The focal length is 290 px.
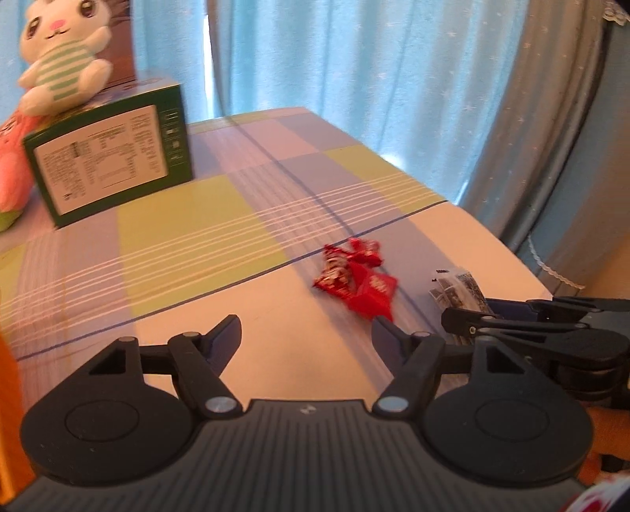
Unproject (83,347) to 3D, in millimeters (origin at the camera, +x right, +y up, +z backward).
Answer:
(-185, -81, -181)

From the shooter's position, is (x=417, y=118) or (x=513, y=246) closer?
(x=417, y=118)

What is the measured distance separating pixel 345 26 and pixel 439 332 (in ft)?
2.110

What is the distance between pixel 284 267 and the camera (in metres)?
0.262

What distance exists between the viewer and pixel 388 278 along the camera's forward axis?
246mm

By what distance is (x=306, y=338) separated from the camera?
0.214 meters

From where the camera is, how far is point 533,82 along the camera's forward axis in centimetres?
65.5

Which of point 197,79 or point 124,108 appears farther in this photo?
point 197,79

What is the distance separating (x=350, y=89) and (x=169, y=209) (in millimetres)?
536

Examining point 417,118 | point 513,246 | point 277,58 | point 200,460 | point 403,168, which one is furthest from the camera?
point 513,246

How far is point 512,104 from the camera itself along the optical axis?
74.0 cm

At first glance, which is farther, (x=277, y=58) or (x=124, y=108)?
(x=277, y=58)

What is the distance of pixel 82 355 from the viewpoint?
17.5cm

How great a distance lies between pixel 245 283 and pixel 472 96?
79.0 cm

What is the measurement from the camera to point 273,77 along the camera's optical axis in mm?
589

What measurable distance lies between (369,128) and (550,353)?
2.327 ft

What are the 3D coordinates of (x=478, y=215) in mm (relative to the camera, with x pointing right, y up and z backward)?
(722, 143, -1098)

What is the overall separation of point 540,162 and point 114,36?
127.5 cm

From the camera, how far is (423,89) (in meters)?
0.670

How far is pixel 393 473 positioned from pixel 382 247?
260 mm

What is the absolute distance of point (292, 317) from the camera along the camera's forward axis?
0.226 m

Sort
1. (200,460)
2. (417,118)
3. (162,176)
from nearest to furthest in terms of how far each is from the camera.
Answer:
(200,460) → (162,176) → (417,118)

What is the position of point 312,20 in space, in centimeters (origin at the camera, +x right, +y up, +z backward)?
(0.9, 48.2, -48.4)
